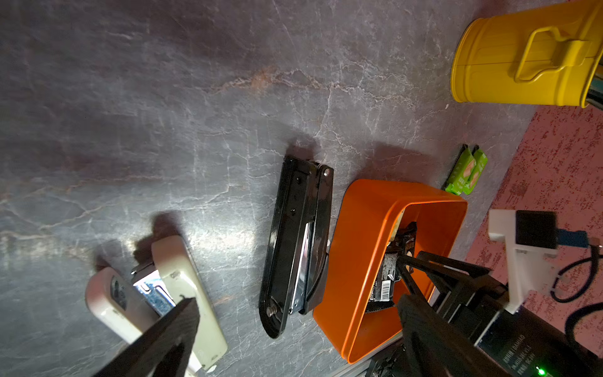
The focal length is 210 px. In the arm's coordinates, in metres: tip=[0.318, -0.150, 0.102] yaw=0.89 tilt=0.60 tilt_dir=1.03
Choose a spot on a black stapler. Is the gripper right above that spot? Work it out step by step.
Black stapler: pixel (299, 241)
Spot straight below the gripper: (234, 217)
Error right in the image ≈ 0.042 m
Error up in the image ≈ -0.022 m
Image right, in the arm's axes = (cos(yaw), sin(yaw)) = (cos(0.89), sin(0.89)) = (0.629, 0.777)
Image up, in the arm's axes = (-sin(yaw), cos(yaw)) = (-0.777, 0.629)
Move = error right · image right + error up · image up = 0.042 · (0.629, 0.777) + (-0.022) · (-0.777, 0.629) = (0.044, 0.019) m
Target = tip + move = (0.318, -0.150) + (0.044, 0.019) = (0.362, -0.131) m
Length of the move = √(0.044² + 0.019²) = 0.048 m
Lined up (within 0.02 m)? 0.048 ≥ 0.02, so no
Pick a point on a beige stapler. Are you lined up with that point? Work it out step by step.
Beige stapler: pixel (173, 293)
Spot straight below the gripper: (234, 217)
Error right in the image ≈ -0.049 m
Error up in the image ≈ -0.019 m
Image right, in the arm's axes = (cos(yaw), sin(yaw)) = (cos(0.89), sin(0.89)) = (0.629, 0.777)
Image up, in the arm's axes = (-sin(yaw), cos(yaw)) = (-0.777, 0.629)
Move = error right · image right + error up · image up = -0.049 · (0.629, 0.777) + (-0.019) · (-0.777, 0.629) = (-0.016, -0.050) m
Target = tip + move = (0.318, -0.150) + (-0.016, -0.050) = (0.302, -0.200) m
Length of the move = √((-0.016)² + (-0.050)²) = 0.052 m
Lined up (within 0.02 m)? 0.052 ≥ 0.02, so no
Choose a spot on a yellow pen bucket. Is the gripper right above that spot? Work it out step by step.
Yellow pen bucket: pixel (522, 55)
Spot straight below the gripper: (234, 217)
Error right in the image ≈ 0.282 m
Error up in the image ≈ 0.115 m
Image right, in the arm's axes = (cos(yaw), sin(yaw)) = (cos(0.89), sin(0.89)) = (0.629, 0.777)
Image up, in the arm's axes = (-sin(yaw), cos(yaw)) = (-0.777, 0.629)
Move = error right · image right + error up · image up = 0.282 · (0.629, 0.777) + 0.115 · (-0.777, 0.629) = (0.088, 0.291) m
Target = tip + move = (0.318, -0.150) + (0.088, 0.291) = (0.406, 0.141) m
Length of the move = √(0.088² + 0.291²) = 0.304 m
Lined up (within 0.02 m)? 0.304 ≥ 0.02, so no
